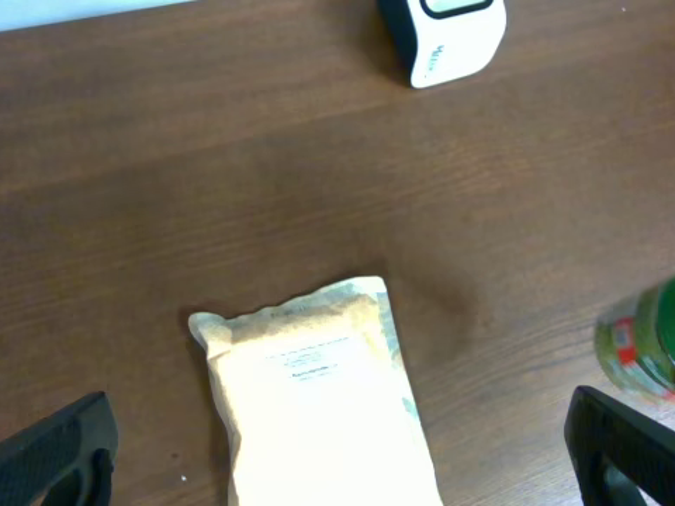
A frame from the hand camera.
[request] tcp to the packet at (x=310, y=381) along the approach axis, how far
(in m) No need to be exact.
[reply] Around 0.18 metres
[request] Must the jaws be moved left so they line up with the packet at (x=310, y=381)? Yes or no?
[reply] Yes
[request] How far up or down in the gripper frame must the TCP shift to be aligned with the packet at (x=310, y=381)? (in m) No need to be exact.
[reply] Down: 0.15 metres
